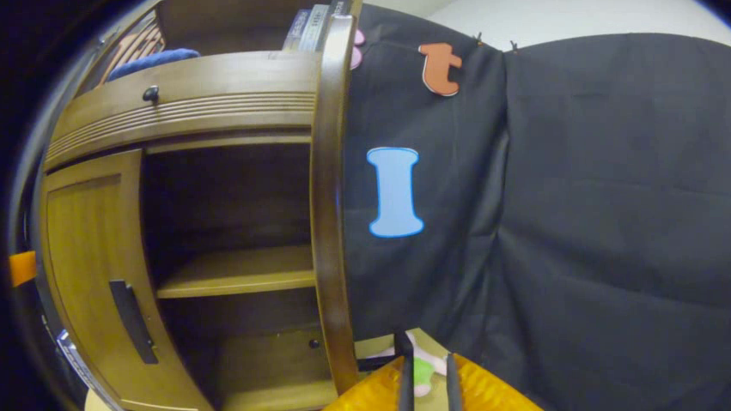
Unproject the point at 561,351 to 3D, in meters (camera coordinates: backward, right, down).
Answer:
(-0.615, 0.636, 0.539)

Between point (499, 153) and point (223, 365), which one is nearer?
point (223, 365)

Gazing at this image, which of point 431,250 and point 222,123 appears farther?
point 431,250

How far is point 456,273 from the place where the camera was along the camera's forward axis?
920 millimetres

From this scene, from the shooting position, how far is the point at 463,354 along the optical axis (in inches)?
36.15

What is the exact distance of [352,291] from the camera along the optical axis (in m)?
0.78

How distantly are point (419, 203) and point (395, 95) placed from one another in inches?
16.49

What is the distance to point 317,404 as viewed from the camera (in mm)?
374

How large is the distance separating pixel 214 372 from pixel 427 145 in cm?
94.7

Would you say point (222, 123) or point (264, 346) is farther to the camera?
point (264, 346)

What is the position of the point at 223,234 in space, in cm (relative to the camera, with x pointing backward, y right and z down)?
(-60.2, -34.6, 6.4)

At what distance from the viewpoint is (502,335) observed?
902 mm

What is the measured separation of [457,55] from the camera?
36.98 inches

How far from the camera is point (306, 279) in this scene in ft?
1.23

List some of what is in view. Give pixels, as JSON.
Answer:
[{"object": "open door", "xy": [330, 214]}, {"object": "thin dark handle", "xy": [374, 365]}]

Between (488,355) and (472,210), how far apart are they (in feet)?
2.37

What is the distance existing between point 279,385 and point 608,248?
37.00 inches

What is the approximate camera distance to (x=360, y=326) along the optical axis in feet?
2.62
